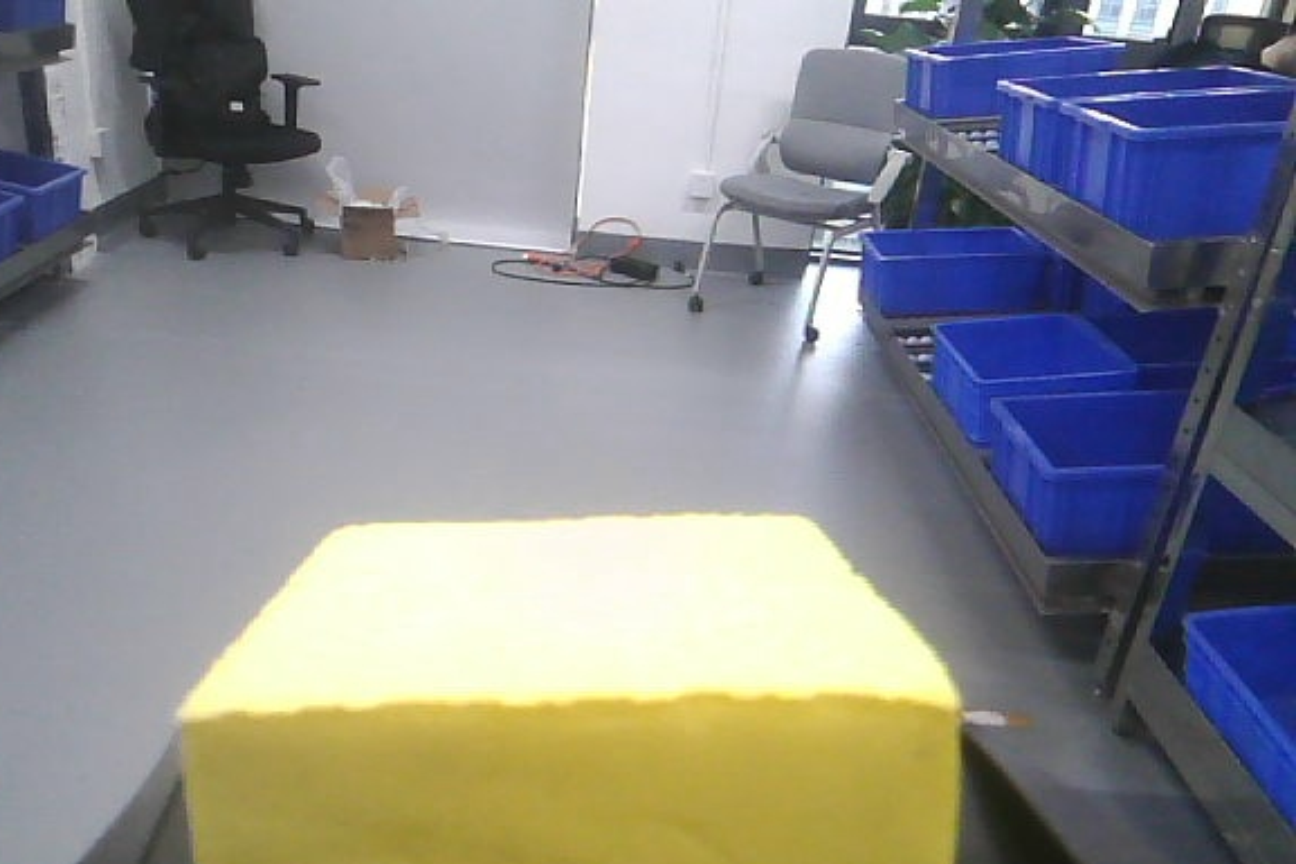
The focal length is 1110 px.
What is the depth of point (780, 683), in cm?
7.5
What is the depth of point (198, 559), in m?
2.138
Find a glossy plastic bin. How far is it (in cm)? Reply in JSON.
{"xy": [1238, 649], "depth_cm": 167.2}
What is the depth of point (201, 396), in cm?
284.6
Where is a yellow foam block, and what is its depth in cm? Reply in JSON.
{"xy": [564, 797], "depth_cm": 7.6}
